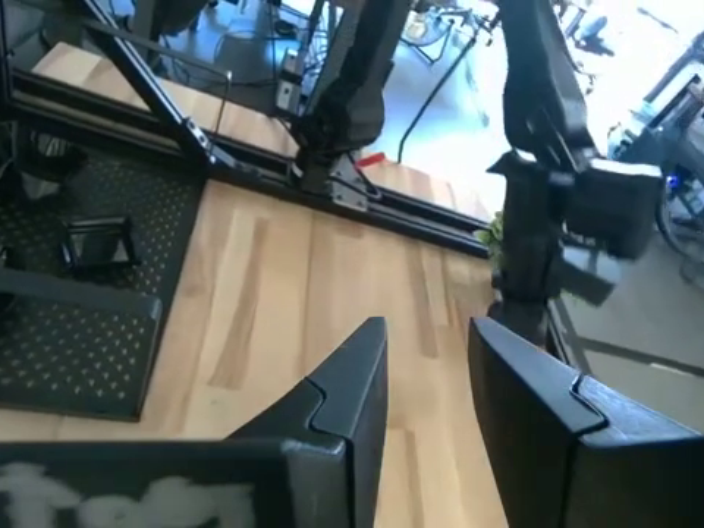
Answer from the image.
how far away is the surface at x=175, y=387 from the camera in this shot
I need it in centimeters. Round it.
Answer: about 43 cm
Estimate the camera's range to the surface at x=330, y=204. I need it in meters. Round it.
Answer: about 0.65 m
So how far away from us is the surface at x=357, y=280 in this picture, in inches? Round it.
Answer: about 24 in
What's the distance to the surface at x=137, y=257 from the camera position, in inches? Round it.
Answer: about 19 in
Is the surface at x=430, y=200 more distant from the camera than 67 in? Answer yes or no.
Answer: no
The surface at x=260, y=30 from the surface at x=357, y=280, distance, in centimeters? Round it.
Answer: about 261 cm
